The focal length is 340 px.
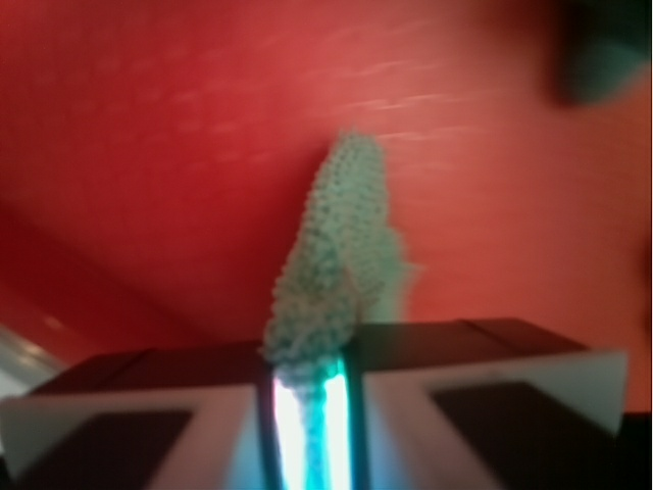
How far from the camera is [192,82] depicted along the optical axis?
0.079 meters

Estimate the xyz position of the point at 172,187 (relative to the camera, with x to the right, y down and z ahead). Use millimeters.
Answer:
(-35, -16, 86)

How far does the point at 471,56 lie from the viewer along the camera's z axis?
0.260 ft

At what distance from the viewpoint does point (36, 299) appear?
7.9cm

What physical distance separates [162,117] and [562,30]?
10.5 cm

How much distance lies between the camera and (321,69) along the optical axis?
0.080 metres

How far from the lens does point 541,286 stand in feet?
0.332

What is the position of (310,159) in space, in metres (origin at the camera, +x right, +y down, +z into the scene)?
(0.000, -0.023, 0.086)

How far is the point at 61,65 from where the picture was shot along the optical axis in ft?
0.241

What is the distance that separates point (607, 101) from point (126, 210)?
136mm

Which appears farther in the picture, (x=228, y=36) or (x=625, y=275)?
(x=625, y=275)

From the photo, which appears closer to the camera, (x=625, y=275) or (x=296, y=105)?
(x=296, y=105)

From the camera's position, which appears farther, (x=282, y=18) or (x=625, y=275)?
(x=625, y=275)

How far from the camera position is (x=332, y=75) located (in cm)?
8.1

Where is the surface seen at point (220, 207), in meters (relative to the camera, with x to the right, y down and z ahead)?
(-0.024, -0.011, 0.089)

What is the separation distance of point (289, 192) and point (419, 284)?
46mm

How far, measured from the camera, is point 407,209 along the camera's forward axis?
91mm

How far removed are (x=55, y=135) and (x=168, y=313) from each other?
0.055m

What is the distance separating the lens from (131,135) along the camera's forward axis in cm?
8.1

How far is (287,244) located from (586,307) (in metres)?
0.101

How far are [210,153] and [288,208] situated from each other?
24mm
